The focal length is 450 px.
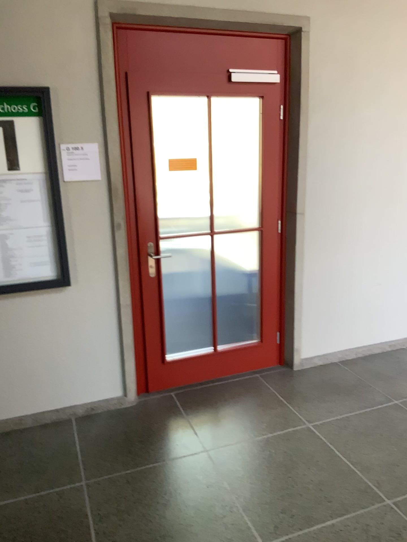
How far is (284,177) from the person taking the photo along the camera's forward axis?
3.22 m

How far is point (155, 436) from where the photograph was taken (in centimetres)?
269

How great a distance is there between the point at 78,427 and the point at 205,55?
245 cm

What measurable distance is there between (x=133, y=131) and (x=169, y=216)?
575mm

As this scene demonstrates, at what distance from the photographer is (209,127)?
2.91 m

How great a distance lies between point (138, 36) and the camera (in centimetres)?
267

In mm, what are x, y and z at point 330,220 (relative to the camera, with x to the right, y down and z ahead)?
(948, -332, 3361)

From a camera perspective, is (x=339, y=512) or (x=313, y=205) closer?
(x=339, y=512)

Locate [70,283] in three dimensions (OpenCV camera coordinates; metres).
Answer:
(-0.81, 0.11, 2.78)

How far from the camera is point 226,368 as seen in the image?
134 inches

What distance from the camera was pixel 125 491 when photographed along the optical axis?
89.3 inches

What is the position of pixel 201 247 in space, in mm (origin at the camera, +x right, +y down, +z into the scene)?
(-8, -118, 3094)

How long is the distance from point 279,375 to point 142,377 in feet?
3.38

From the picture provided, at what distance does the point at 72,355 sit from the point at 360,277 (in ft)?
7.32

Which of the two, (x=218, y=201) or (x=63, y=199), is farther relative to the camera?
(x=218, y=201)

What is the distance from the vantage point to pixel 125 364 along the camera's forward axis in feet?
9.91

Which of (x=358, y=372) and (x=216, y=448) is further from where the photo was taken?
(x=358, y=372)

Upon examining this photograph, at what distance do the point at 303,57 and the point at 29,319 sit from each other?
242 cm

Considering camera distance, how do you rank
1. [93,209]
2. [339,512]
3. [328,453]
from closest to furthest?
[339,512]
[328,453]
[93,209]

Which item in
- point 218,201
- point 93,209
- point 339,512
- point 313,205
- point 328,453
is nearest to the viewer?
point 339,512

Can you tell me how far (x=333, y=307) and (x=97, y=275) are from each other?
6.02ft

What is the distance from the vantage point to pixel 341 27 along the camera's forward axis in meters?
3.05

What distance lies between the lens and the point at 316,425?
2762mm
